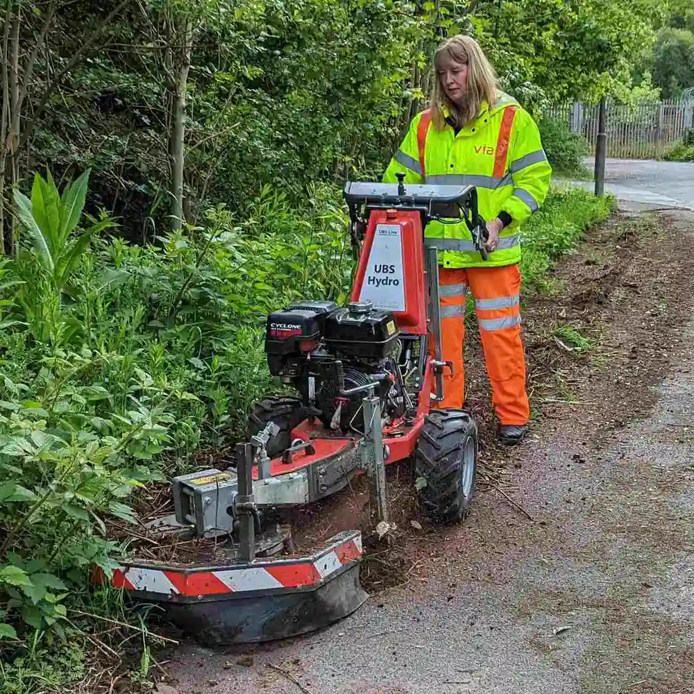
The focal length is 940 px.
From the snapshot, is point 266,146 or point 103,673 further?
point 266,146

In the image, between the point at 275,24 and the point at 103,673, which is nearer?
the point at 103,673

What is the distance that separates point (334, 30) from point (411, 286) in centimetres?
444

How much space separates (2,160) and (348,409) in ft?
10.8

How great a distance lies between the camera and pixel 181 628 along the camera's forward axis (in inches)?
137

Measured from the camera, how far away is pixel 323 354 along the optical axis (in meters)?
4.20

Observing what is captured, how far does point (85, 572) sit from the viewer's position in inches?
138

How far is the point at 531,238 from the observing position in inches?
457

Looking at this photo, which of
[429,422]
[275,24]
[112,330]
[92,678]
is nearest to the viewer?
[92,678]

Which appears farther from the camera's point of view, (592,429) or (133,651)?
(592,429)

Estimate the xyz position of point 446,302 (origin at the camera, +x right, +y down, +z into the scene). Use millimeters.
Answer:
(584, -259, 5508)

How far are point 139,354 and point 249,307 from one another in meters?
0.91

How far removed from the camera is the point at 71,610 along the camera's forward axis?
336 centimetres

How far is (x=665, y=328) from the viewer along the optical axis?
26.8ft

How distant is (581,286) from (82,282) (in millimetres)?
5934

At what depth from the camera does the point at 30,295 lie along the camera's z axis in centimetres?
525

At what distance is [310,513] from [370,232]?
138 cm

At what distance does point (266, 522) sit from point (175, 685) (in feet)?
2.61

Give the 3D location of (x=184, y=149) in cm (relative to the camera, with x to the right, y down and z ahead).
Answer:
(-145, -176, 837)

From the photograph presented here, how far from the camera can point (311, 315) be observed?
4.11 meters

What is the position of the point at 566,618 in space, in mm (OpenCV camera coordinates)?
(857, 1060, 3662)

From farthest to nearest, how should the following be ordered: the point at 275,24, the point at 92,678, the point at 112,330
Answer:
the point at 275,24, the point at 112,330, the point at 92,678

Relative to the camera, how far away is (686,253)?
38.2 ft
